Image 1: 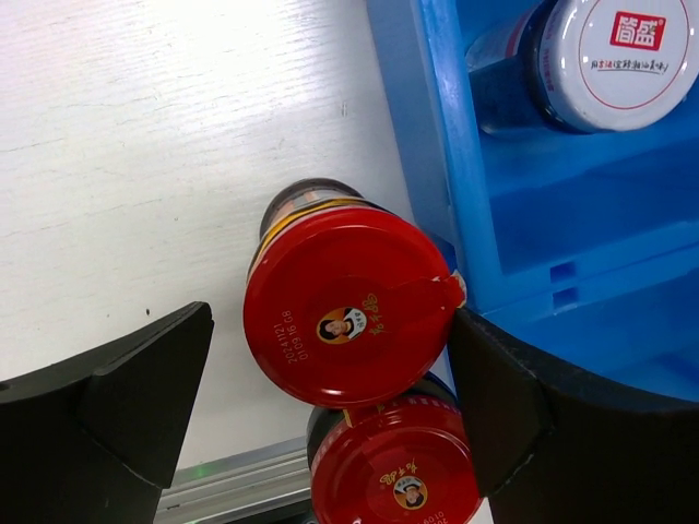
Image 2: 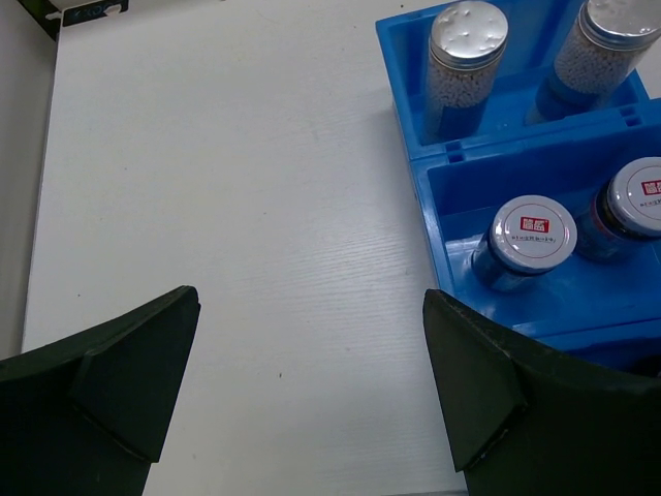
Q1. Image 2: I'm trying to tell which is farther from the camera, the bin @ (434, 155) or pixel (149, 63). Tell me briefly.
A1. Pixel (149, 63), I'd say.

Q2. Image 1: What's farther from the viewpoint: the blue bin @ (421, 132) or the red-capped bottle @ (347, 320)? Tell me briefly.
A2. Probably the blue bin.

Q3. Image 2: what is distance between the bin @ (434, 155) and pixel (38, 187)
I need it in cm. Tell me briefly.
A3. Straight line: 55.9 centimetres.

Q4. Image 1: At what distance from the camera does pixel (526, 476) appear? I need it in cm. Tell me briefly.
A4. About 8.2 centimetres from the camera.

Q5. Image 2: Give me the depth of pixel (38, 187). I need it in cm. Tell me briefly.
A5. Looks like 57.8 centimetres.

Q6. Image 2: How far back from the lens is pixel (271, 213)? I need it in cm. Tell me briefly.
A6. It's about 46.3 centimetres away.

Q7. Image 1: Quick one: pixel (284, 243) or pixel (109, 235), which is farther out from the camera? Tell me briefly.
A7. Pixel (109, 235) is further away.

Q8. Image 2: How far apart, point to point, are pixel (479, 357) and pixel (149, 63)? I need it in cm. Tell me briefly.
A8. Somewhere around 61.2 centimetres.

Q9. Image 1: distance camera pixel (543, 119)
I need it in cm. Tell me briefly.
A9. Depth: 18.2 centimetres.

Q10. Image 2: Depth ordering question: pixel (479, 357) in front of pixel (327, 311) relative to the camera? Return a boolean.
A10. true

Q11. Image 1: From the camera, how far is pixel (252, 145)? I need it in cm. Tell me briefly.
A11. I'd estimate 24.1 centimetres.

